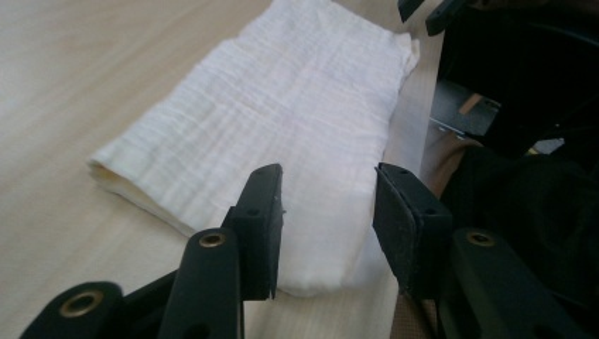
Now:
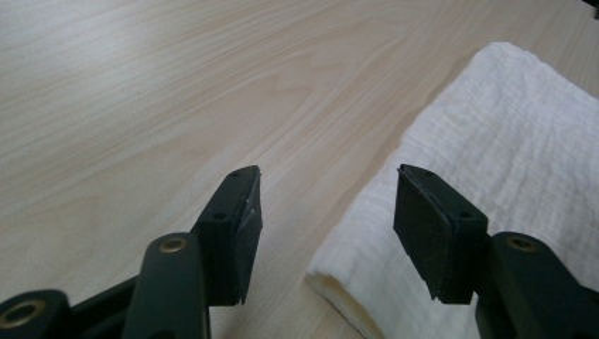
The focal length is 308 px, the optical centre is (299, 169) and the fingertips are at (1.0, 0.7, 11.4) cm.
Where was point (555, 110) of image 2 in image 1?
[344, 36]
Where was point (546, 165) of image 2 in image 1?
[328, 73]
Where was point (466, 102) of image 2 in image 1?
[255, 33]
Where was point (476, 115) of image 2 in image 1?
[263, 42]
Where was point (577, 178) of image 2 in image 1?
[354, 79]
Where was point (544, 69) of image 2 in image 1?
[335, 8]
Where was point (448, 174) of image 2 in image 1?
[233, 85]
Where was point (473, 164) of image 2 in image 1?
[260, 78]
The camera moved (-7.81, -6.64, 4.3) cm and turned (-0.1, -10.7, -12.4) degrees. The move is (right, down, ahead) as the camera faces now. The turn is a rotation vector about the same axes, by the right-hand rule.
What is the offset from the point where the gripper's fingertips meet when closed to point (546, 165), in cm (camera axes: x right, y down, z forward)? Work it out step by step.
Match in image 1: (328, 73)
Lens distortion: small
Corrected for the turn = (328, 73) rotated by (0.1, 10.7, 12.4) degrees = (409, 84)
Shift in x = 409 - 546 = -137 px
Pixels from centre = 409 - 299 = 110 px
Depth = (focal length × move right - pixels from centre × move ahead) / shift = (308 × (-7.81) - 110 × 4.3) / (-137) = (-2405.48 - 473) / (-137) = -2878.48 / (-137) = 21.0 cm
Right of the camera ≈ 17.0 cm
Down from the camera ≈ -0.3 cm
From the fingertips = (right, down, depth) - fingertips = (17.0, -0.3, 21.0) - (1.0, 0.7, 11.4) = (16.0, -1.0, 9.6) cm
Is that point where the fingertips would close? no
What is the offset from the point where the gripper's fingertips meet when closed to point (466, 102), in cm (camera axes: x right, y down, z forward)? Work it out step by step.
Match in image 1: (255, 33)
Lens distortion: small
Corrected for the turn = (255, 33) rotated by (0.1, 10.7, 12.4) degrees = (343, 32)
Shift in x = 343 - 466 = -123 px
Pixels from centre = 343 - 299 = 44 px
Depth = (focal length × move right - pixels from centre × move ahead) / shift = (308 × (-7.81) - 44 × 4.3) / (-123) = (-2405.48 - 189.2) / (-123) = -2594.68 / (-123) = 21.1 cm
Right of the camera ≈ 11.6 cm
Down from the camera ≈ -4.7 cm
From the fingertips = (right, down, depth) - fingertips = (11.6, -4.7, 21.1) - (1.0, 0.7, 11.4) = (10.6, -5.4, 9.7) cm
Is that point where the fingertips would close? no
